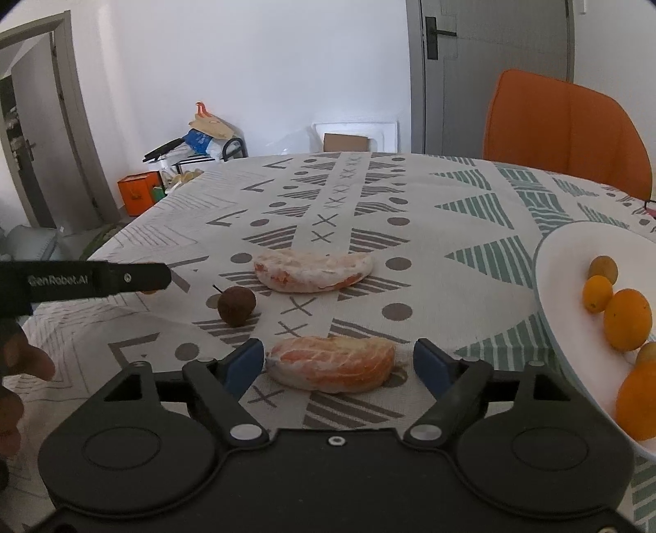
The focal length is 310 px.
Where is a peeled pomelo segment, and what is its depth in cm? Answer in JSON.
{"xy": [285, 271], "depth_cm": 19.5}
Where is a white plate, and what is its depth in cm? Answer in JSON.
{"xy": [566, 252], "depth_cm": 16.9}
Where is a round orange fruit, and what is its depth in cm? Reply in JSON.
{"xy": [597, 289], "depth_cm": 14.4}
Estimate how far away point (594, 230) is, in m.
0.176
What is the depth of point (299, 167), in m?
0.404
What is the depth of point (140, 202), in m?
2.046
